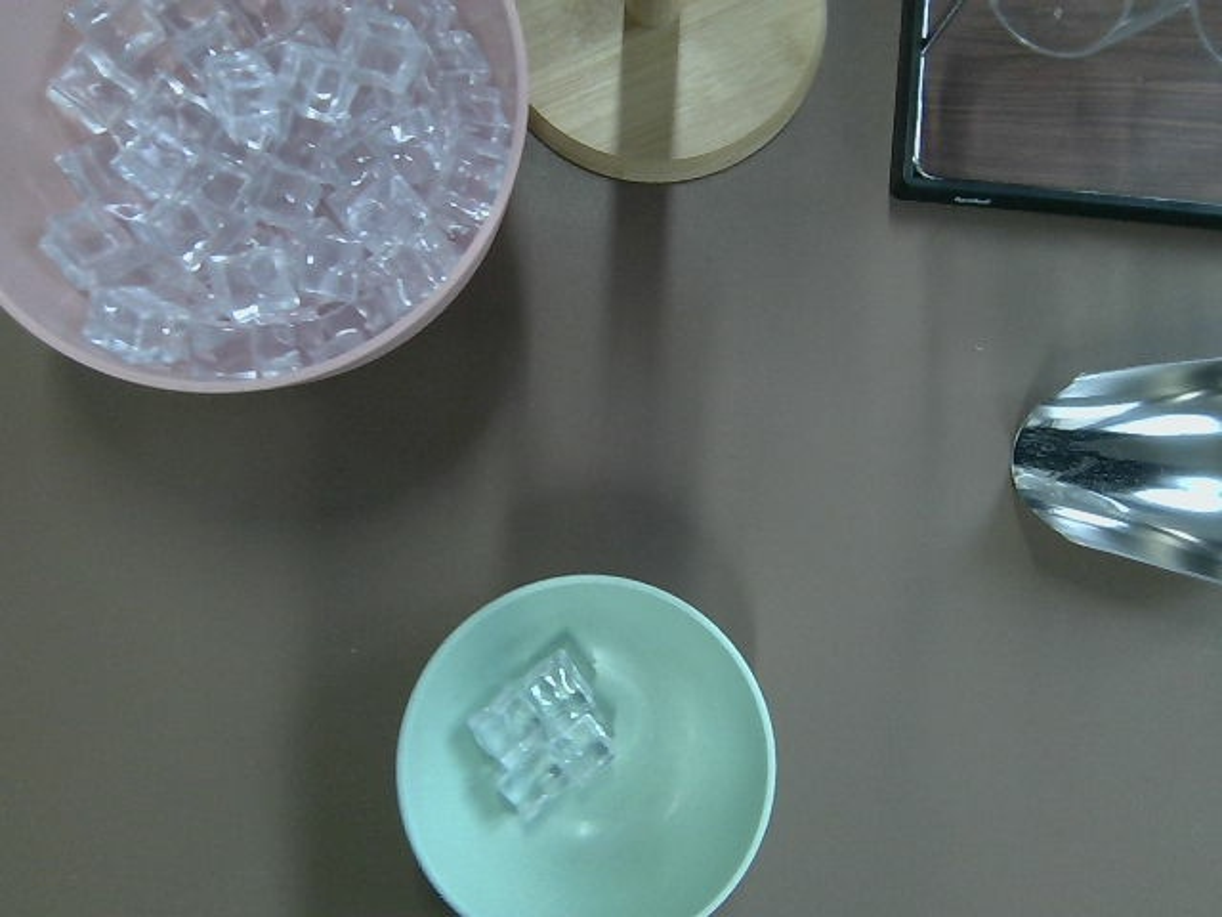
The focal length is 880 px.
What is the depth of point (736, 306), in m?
0.37
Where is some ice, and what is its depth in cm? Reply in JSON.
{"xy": [545, 726], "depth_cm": 34.2}
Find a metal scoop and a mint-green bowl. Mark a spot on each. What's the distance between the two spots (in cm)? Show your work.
Metal scoop: pixel (1125, 469), depth ≈ 33.1 cm
Mint-green bowl: pixel (697, 791), depth ≈ 33.1 cm
Difference across the image ≈ 20.1 cm
Depth difference = 33.1 − 33.1 = 0.0 cm
Straight-line distance = √(difference across the image² + depth difference²) = √(20.1² + 0.0²) = 20.1 cm
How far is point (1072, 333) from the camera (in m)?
0.37
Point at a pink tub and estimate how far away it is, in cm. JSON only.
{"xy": [251, 172], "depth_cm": 32.6}
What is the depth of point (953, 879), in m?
0.35
